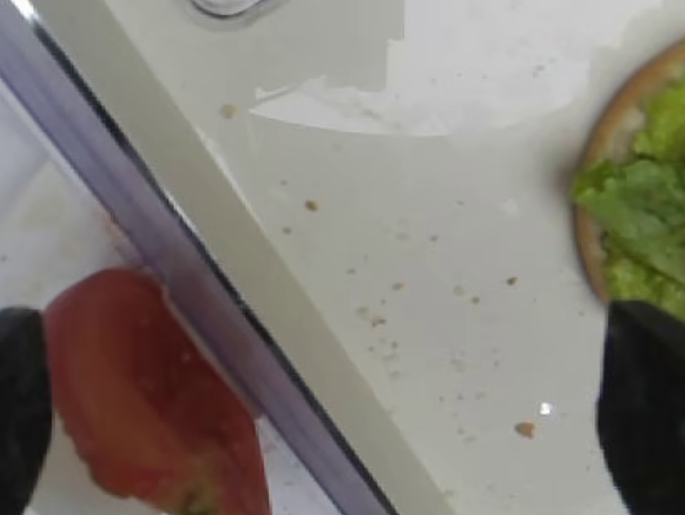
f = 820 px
Is the upright tomato slice @ (161, 432) less than 30 cm away from where the picture was taken?
Yes
Is pixel (542, 318) less than 50 cm away from where the picture was taken?
Yes
Is pixel (102, 316) less than 10 cm away from where the picture was taken?
No
Is pixel (587, 306) less than 30 cm away from where the picture was taken?
Yes
Is pixel (182, 186) less than 40 cm away from where the picture was taken?
Yes
Is pixel (493, 433) less than 10 cm away from where the picture was taken?
No
What's the distance from my viewpoint to pixel (649, 45) in centimeters?
20.3
